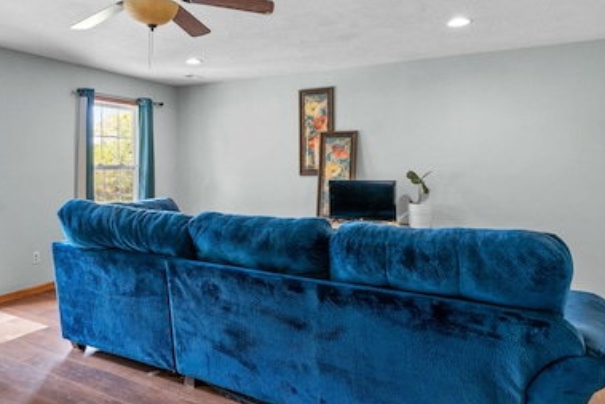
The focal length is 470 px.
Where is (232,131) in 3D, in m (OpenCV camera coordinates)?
(-0.93, -0.91, 5.95)

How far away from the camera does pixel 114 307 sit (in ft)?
9.19

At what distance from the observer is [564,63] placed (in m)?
4.39

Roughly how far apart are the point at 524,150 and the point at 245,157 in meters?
3.07

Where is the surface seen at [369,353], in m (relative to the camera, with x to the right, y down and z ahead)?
(0.27, 0.65, 2.08)

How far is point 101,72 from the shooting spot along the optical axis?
16.5 feet

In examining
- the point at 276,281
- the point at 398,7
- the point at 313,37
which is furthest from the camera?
the point at 313,37

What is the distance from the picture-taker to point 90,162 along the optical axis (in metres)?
4.79

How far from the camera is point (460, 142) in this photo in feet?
15.8

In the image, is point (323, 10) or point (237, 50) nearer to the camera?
point (323, 10)

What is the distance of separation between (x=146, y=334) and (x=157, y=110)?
12.8ft

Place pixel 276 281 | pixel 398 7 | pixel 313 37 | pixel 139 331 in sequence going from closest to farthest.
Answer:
pixel 276 281 → pixel 139 331 → pixel 398 7 → pixel 313 37

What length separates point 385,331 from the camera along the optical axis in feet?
6.70

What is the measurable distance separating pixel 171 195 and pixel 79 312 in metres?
3.50

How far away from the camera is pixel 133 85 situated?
18.1ft

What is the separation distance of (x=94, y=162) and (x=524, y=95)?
14.5 ft

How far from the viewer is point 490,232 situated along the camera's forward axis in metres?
1.90

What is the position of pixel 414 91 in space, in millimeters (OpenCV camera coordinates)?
(1116, -1139, 4950)

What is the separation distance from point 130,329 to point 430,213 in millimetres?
3085

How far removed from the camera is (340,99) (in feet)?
17.4

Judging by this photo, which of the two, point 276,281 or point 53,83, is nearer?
point 276,281

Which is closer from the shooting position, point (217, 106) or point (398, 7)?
point (398, 7)

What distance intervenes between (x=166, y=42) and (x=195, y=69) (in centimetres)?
120
